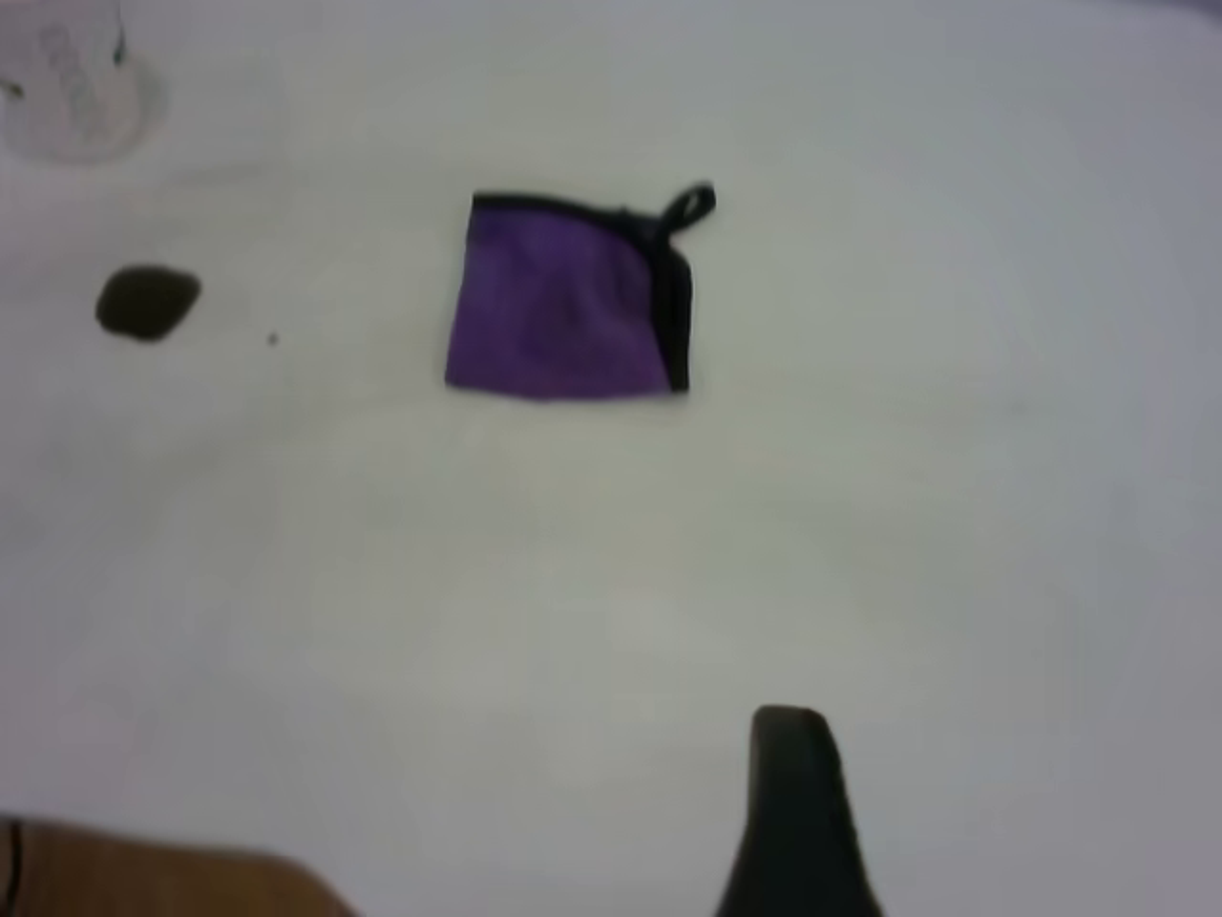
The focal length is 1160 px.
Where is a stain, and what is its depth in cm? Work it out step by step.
Position in the image: (146, 300)
Edges: (104, 292), (185, 312)
Apparent size = √((185 - 104)² + (312 - 292)²) = 83 px
Real size ≈ 4.4 cm
Depth = focal length · real size / apparent size = 1160 · 4.4 / 83 = 61.5 cm
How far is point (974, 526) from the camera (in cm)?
54.9
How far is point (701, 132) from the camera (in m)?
0.66
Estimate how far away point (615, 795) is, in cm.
48.7
